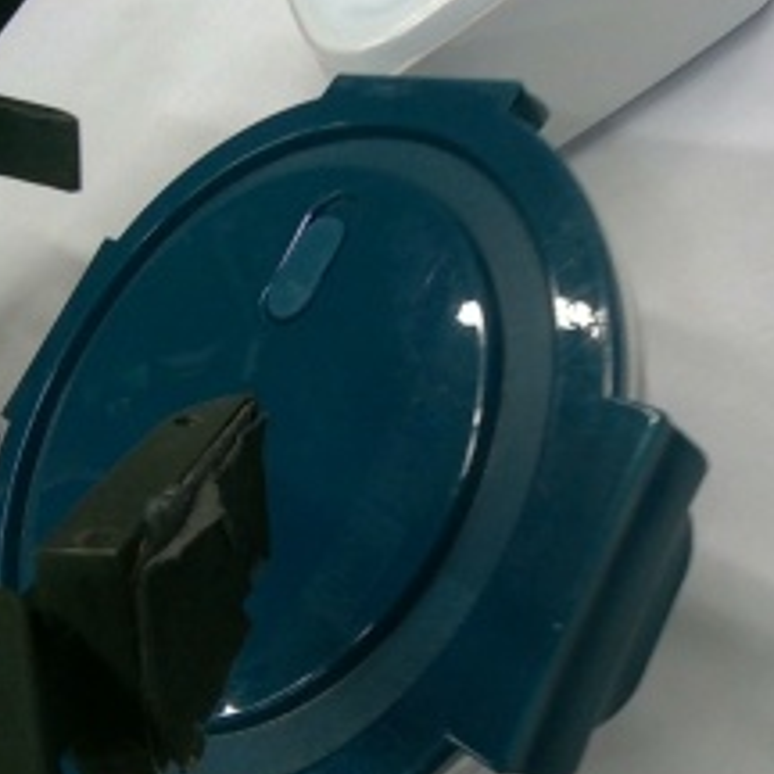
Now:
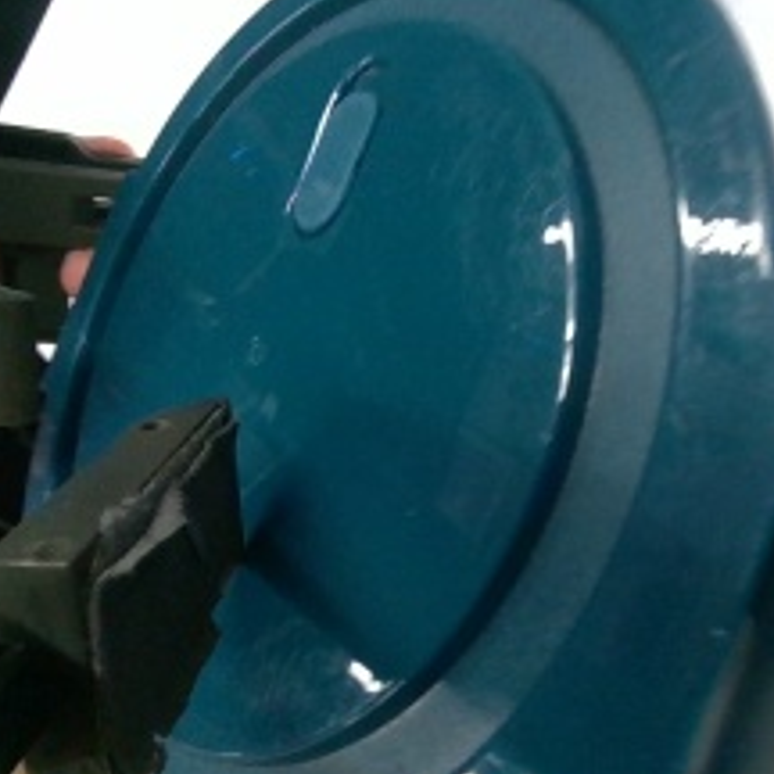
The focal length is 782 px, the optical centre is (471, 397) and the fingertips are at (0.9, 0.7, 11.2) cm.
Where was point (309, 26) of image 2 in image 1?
[288, 153]
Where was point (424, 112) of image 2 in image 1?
[381, 244]
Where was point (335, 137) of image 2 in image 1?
[306, 249]
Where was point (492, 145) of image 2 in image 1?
[432, 278]
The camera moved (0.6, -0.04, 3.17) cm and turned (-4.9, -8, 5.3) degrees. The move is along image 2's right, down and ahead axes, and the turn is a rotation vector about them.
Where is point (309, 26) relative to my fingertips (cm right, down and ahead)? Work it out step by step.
Match in image 1: (288, 153)
Lens distortion: small
With the camera's turn undone = (288, 153) rotated by (4.9, 8, -5.3) degrees = (372, 98)
Shift in y = 98 - 26 = 72 px
Pixels from centre = 98 - 397 = -299 px
Depth = (focal length * move down - pixels from centre * move ahead) / shift = (782 * (-0.04) - (-299) * 3.17) / 72 = (-31.28 - (-947.83)) / 72 = 916.55 / 72 = 12.7 cm
Right of the camera = (x - centre x) * depth / focal length = (309 - 471) * 12.7 / 782 = -2.6 cm
Down from the camera = (y - centre y) * depth / focal length = (26 - 397) * 12.7 / 782 = -6.0 cm
From the fingertips = (right, down, depth) - fingertips = (-2.6, -6.0, 12.7) - (0.9, 0.7, 11.2) = (-3.5, -6.7, 1.5) cm
Is that point where the fingertips would close? no
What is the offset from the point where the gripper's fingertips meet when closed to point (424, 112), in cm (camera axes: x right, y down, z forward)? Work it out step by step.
Match in image 1: (381, 244)
Lens distortion: small
With the camera's turn undone = (381, 244) rotated by (4.9, 8, -5.3) degrees = (473, 179)
Shift in y = 179 - 112 = 67 px
Pixels from centre = 179 - 397 = -218 px
Depth = (focal length * move down - pixels from centre * move ahead) / shift = (782 * (-0.04) - (-218) * 3.17) / 67 = (-31.28 - (-691.06)) / 67 = 659.78 / 67 = 9.8 cm
Right of the camera = (x - centre x) * depth / focal length = (424 - 471) * 9.8 / 782 = -0.6 cm
Down from the camera = (y - centre y) * depth / focal length = (112 - 397) * 9.8 / 782 = -3.6 cm
From the fingertips = (right, down, depth) - fingertips = (-0.6, -3.6, 9.8) - (0.9, 0.7, 11.2) = (-1.5, -4.3, -1.4) cm
Is that point where the fingertips would close? no
